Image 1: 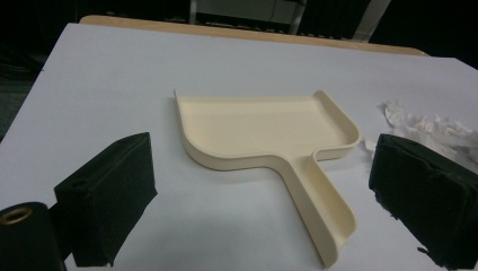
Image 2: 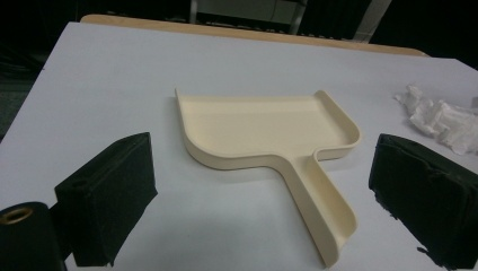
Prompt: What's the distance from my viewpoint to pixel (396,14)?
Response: Approximately 1370 millimetres.

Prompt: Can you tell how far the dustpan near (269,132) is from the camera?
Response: Depth: 237 millimetres.

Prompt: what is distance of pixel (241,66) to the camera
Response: 334 millimetres or so.

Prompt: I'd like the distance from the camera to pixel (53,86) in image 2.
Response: Looks like 229 millimetres.

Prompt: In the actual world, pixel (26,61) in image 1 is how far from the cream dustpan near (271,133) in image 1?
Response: Straight line: 1296 millimetres.

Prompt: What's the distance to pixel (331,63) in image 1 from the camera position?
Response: It's 407 millimetres away.

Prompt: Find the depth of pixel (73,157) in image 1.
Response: Pixel (73,157) in image 1 sits about 177 millimetres away.

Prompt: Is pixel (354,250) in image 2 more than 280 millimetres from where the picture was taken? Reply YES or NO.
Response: NO

